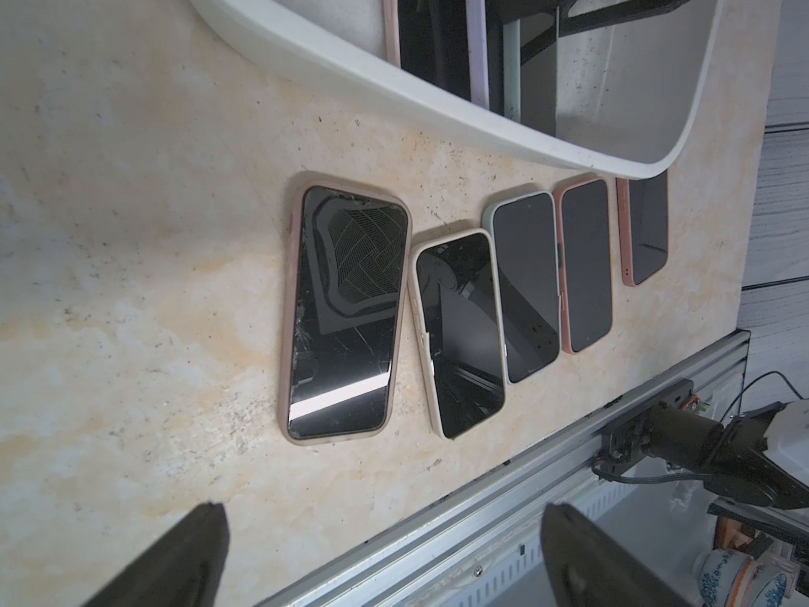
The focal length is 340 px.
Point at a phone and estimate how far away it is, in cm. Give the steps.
Pixel: (350, 223)
Endpoints: (329, 441), (355, 184)
Size in pixels = √((355 − 329)² + (441 − 184)²) = 258 px
Actual size ≈ 15.5 cm
Depth = focal length × actual size / size in pixels = 340 × 15.5 / 258 = 20.4 cm
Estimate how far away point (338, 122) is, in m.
0.204
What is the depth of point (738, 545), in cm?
63.3
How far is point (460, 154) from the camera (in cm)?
24.9
